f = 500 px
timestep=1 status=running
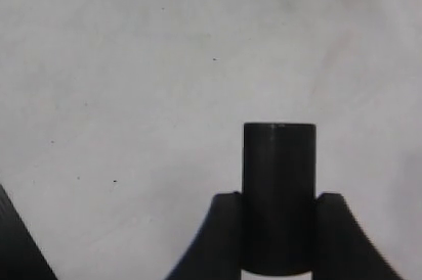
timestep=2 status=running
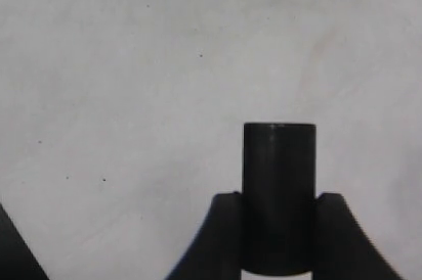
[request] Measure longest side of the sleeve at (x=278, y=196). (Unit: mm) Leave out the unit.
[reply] 32
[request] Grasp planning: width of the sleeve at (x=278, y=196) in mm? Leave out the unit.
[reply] 17
